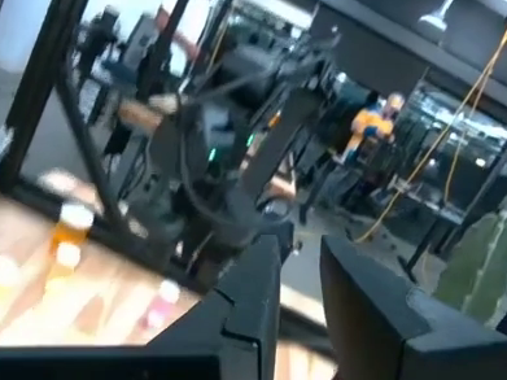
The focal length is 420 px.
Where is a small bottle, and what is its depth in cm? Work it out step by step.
Position in the image: (73, 226)
Edges: (55, 225), (85, 236)
Span in pixels = sqrt((85 - 55)**2 + (236 - 225)**2) = 32 px
Physical span ~ 4.4 cm
Depth = focal length * physical span / span in pixels = 420 * 4.4 / 32 = 57.8 cm
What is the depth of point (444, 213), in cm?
429.9
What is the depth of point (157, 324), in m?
0.569
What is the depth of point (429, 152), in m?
4.358
